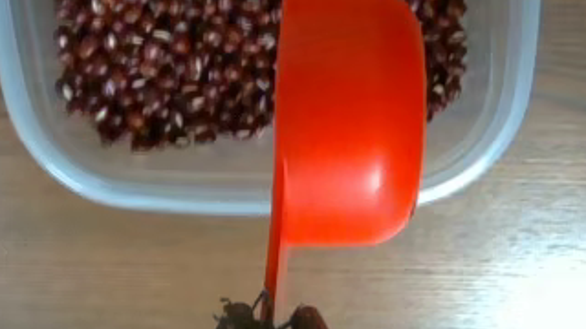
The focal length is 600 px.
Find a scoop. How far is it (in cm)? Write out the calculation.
Position in the image: (350, 79)
Edges: (276, 149), (420, 157)
Apparent size = √((420 − 276)² + (157 − 149)²) = 144 px
True size ≈ 2.4 cm
Distance = focal length × true size ÷ apparent size = 600 × 2.4 ÷ 144 = 10.0 cm
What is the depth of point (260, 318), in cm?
8.6
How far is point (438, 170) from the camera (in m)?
0.18
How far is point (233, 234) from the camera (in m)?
0.28
